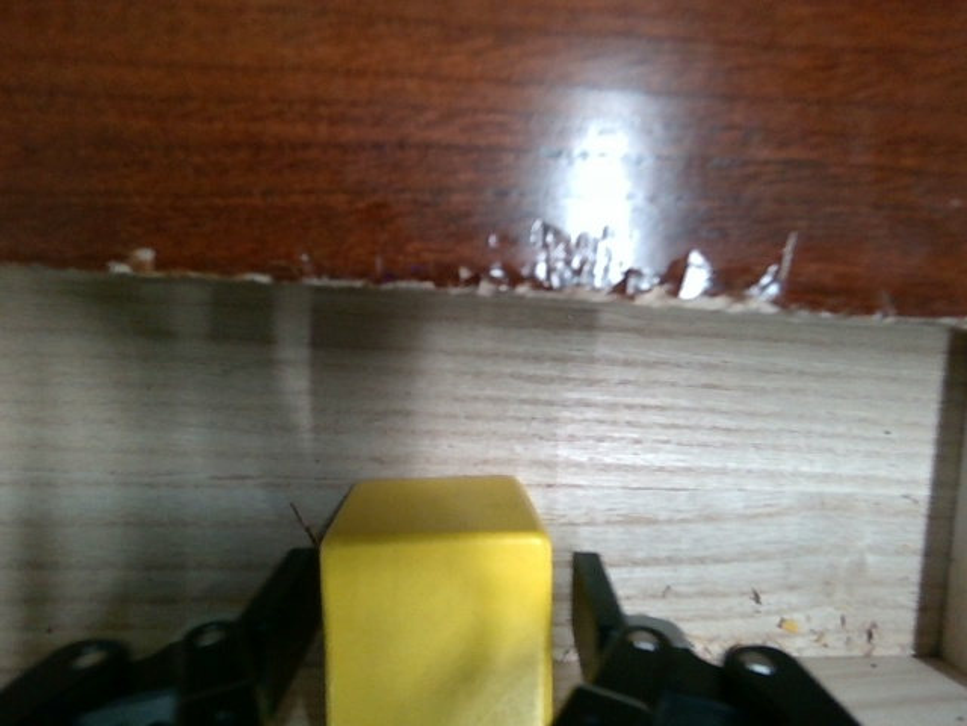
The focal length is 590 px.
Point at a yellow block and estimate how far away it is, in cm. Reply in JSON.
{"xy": [434, 563], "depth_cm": 12.0}
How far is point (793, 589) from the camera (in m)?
0.184
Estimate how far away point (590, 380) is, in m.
0.173
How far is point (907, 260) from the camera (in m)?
0.088
